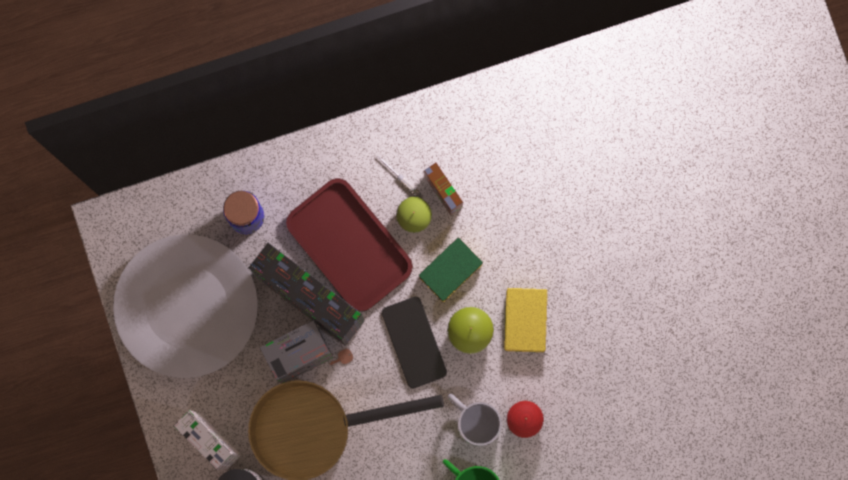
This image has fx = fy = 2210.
Query: Under 1.8 meters from the camera, the box at 306,294?
Result: No
Query: Under 8.4 meters from the camera, the phone at 414,342?
Result: Yes
Query: Under 1.6 meters from the camera, the plate at 185,306?
Result: No
Query: Under 2 meters from the camera, point 383,275?
Result: No
